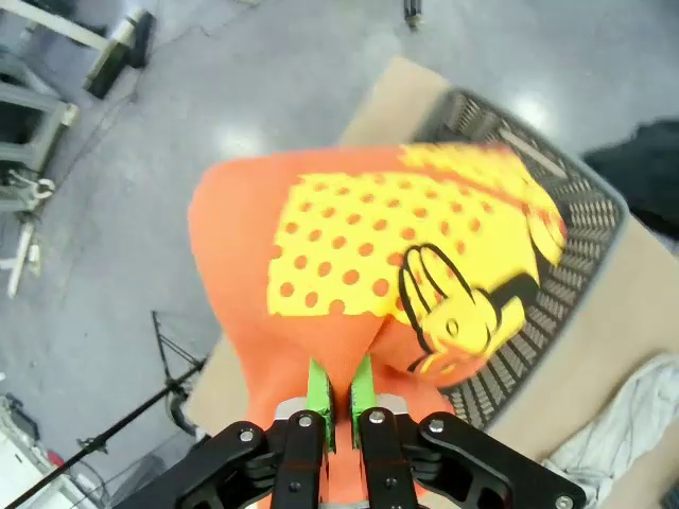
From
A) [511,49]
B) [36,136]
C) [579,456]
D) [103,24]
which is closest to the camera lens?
[579,456]

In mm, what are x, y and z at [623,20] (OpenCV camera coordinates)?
(1202, -995, 1061)

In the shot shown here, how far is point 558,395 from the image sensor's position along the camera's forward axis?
435 mm

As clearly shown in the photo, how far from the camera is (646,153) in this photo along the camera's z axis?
0.625 m

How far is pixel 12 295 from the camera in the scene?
64.73 inches

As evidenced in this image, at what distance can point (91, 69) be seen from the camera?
4.554 ft

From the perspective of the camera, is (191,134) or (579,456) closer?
(579,456)

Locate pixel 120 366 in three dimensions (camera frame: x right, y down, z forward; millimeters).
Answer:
(-1033, 522, 1562)

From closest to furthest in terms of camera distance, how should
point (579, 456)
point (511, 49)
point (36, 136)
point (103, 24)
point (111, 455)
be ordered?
point (579, 456), point (511, 49), point (36, 136), point (103, 24), point (111, 455)

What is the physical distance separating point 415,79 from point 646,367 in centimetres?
49.6

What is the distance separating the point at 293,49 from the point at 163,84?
58.2 centimetres

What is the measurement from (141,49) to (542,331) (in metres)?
1.797

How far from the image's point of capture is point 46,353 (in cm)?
165.9

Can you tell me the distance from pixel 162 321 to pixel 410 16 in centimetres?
152.5

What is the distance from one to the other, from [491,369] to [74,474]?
8.768ft

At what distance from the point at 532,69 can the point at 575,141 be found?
307mm

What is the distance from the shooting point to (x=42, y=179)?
1.463 m

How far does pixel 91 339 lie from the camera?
5.178 feet

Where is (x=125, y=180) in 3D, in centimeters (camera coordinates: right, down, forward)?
(-92.1, -32.6, 146.4)

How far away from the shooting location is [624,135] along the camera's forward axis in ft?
3.679

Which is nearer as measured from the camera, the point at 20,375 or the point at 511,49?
the point at 511,49

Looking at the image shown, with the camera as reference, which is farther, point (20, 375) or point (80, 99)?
point (20, 375)

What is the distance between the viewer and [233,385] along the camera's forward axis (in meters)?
0.508
